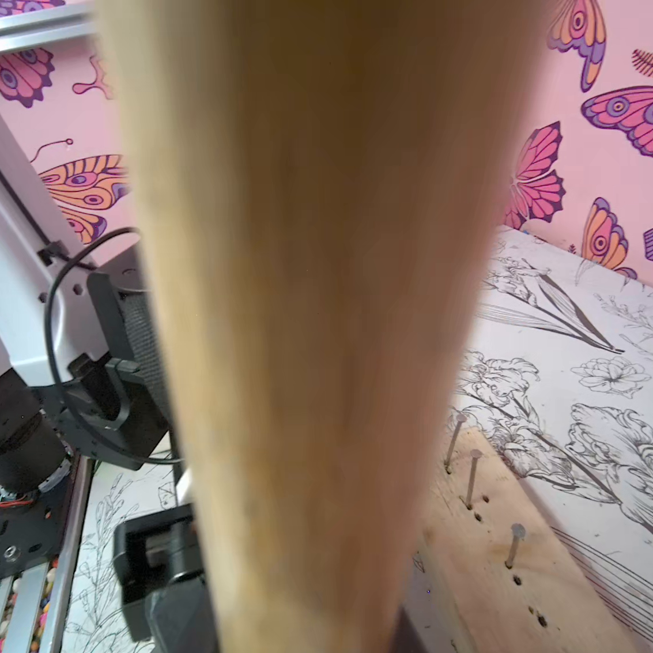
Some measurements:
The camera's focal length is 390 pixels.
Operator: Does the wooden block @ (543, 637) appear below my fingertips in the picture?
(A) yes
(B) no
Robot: A
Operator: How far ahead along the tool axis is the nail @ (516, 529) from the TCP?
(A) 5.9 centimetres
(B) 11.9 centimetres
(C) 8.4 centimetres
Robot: B
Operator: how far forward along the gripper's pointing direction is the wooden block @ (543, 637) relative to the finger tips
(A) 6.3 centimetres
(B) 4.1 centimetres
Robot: A
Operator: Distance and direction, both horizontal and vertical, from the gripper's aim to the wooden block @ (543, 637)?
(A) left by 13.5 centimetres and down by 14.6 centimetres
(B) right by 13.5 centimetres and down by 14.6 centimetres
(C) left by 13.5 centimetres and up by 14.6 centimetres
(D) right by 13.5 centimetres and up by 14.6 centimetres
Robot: B
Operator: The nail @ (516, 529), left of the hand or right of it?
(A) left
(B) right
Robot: B
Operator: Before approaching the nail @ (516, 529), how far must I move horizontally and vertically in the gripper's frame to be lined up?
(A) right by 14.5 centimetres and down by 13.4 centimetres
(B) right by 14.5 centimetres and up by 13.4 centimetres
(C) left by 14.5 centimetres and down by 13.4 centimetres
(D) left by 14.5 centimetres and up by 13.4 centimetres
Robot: A
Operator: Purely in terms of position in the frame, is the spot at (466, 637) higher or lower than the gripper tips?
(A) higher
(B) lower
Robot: B
